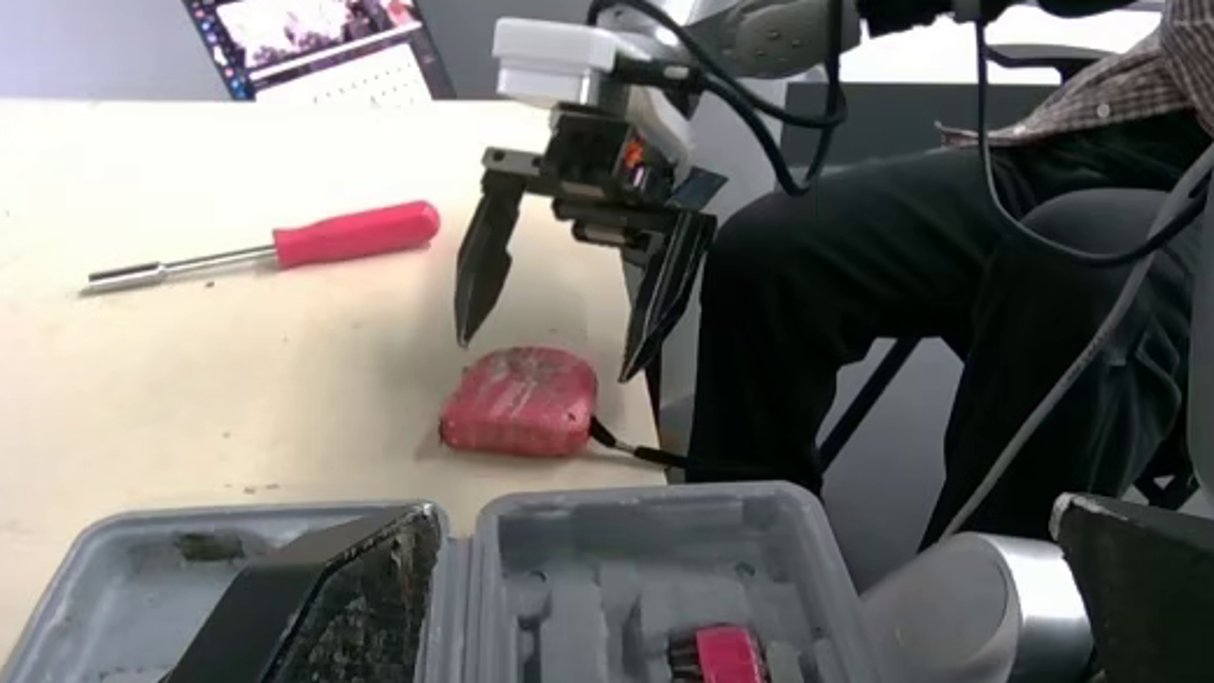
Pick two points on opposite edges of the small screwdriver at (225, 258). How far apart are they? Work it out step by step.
Actual span ~ 17.7 cm
Endpoints: (88, 284), (439, 220)
Span in pixels = sqrt((439 - 88)**2 + (284 - 220)**2) = 357 px
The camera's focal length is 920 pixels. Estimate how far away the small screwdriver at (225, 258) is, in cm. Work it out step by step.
Distance from the camera = focal length * actual span / span in pixels = 920 * 17.7 / 357 = 45.6 cm
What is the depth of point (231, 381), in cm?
40.1
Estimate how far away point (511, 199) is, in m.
0.384
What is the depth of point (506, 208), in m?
0.386
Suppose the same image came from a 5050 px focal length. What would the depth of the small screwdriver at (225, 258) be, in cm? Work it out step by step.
Distance from the camera = focal length * actual span / span in pixels = 5050 * 17.7 / 357 = 250.4 cm
